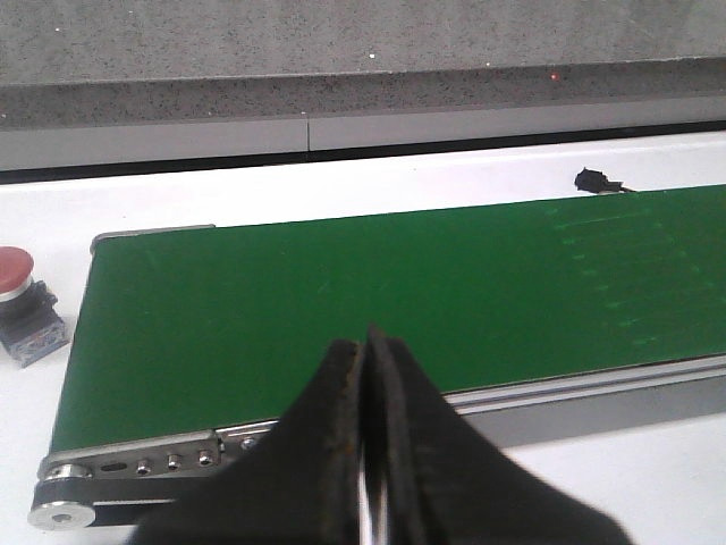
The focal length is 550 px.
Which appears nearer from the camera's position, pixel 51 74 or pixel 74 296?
pixel 74 296

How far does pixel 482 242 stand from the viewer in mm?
383

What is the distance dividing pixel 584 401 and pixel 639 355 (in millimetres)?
40

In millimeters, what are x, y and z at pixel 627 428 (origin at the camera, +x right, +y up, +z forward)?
(169, -116, 359)

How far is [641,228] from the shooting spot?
39.8cm

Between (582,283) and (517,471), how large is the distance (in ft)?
1.026

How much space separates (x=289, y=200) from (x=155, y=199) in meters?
0.121

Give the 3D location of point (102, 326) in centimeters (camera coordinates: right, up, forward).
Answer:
(-14.8, -4.5, 31.8)

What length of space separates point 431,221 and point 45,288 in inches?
10.39

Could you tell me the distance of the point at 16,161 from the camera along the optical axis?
0.513 m

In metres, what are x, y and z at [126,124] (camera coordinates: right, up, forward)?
(-0.212, 0.110, 0.500)

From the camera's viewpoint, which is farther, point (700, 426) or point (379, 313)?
point (700, 426)

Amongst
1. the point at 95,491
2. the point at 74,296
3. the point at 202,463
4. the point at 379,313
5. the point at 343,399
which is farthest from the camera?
the point at 74,296

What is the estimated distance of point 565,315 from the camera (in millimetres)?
338

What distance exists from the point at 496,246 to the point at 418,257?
0.056 metres

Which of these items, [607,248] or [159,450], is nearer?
[159,450]

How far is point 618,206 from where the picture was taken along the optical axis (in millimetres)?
416

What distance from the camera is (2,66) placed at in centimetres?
47.7

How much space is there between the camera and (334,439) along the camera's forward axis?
0.076 m

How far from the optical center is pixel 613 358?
317 mm

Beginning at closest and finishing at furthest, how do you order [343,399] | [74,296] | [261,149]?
1. [343,399]
2. [74,296]
3. [261,149]

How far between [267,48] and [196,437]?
0.378 meters

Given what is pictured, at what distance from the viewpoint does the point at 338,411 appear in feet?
0.281
